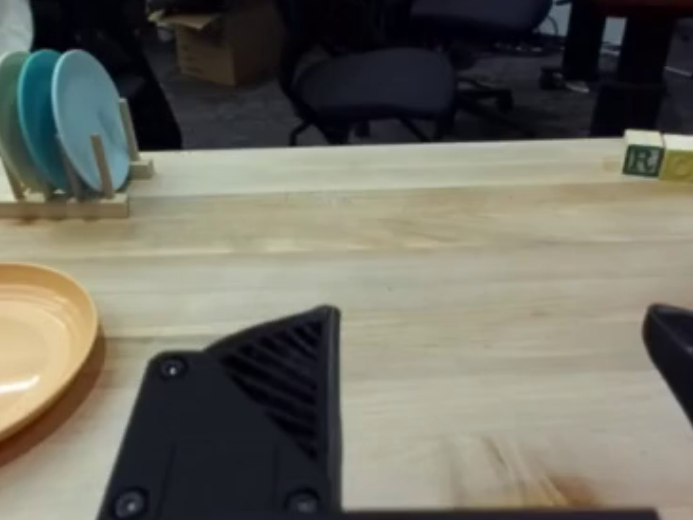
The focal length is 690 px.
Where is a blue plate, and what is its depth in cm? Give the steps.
Pixel: (37, 120)
Edge pixels: (36, 52), (46, 177)
Apparent size = sqrt((46 - 36)^2 + (177 - 52)^2) = 125 px
True size ≈ 10.2 cm
Distance = focal length * true size / apparent size = 690 * 10.2 / 125 = 56.3 cm
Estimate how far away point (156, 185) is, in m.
0.566
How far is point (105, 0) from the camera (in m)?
1.252
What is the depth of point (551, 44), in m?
3.160
